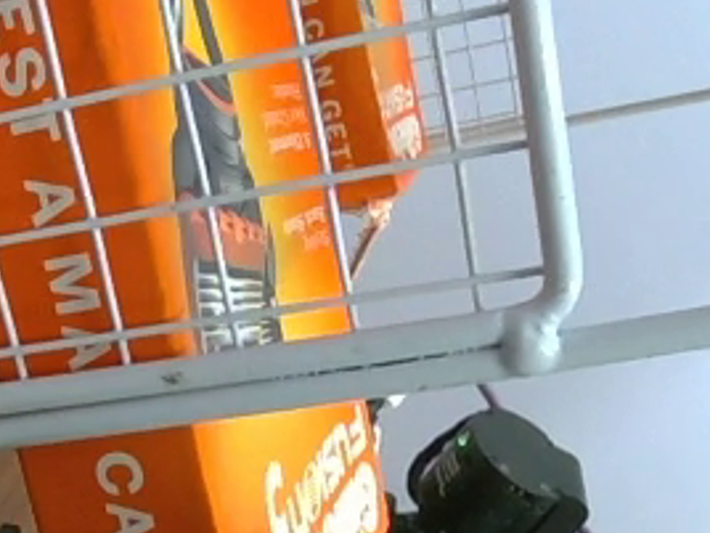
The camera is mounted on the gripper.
**Question:** Depth estimate for the surface at column 608, row 255, please. Give it in centimetres.
**Answer:** about 86.1cm

**Question:** Which is further into the scene, the surface at column 1, row 491 or the surface at column 321, row 441?
**Answer:** the surface at column 1, row 491

**Question:** i need the depth for the surface at column 56, row 221
Give it in centimetres.
**Answer:** about 11.2cm

**Question:** Could you figure out which of the surface at column 435, row 393 and the surface at column 133, row 237 is farther away?
**Answer:** the surface at column 435, row 393

